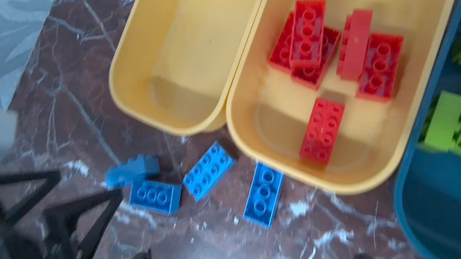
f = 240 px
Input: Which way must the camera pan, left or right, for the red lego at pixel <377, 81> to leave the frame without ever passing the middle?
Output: Left
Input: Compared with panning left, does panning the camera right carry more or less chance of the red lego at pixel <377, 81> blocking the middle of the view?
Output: More
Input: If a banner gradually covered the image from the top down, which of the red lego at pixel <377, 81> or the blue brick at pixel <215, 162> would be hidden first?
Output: The red lego
